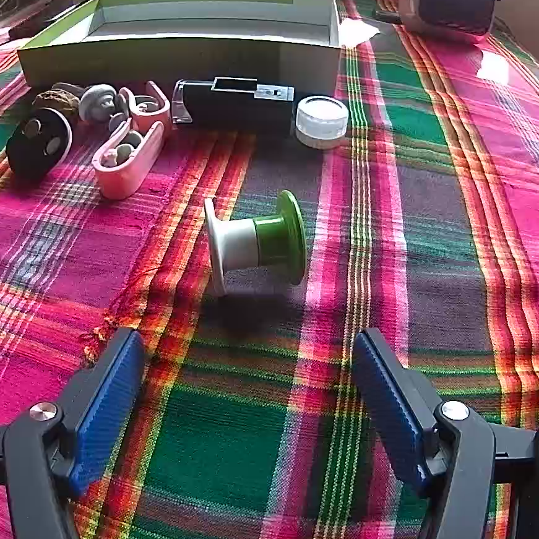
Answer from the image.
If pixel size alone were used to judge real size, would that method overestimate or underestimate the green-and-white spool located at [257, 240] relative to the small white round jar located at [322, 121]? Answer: overestimate
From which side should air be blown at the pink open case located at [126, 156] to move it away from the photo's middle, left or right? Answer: right
